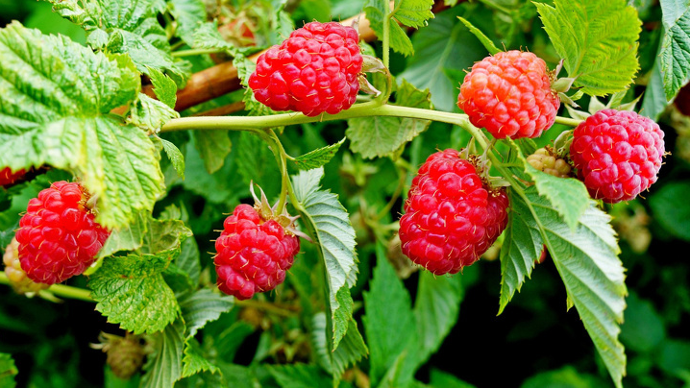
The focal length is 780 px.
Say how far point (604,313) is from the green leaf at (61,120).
0.093m
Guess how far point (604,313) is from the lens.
0.129m
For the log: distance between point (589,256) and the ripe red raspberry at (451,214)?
0.024m
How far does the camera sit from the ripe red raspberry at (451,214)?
0.138m
